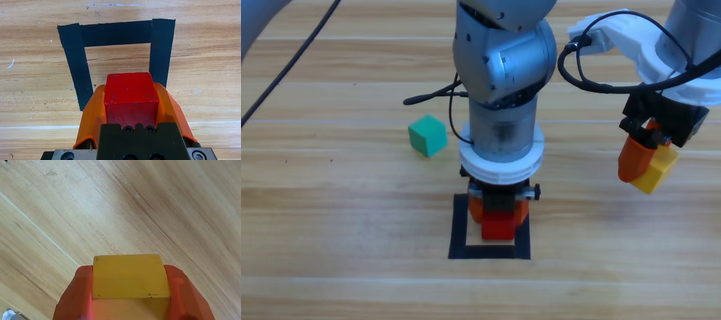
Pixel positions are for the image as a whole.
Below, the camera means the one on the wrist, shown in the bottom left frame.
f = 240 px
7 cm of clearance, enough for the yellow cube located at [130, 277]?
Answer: yes
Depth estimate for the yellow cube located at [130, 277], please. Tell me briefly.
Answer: It's 13.1 cm away.
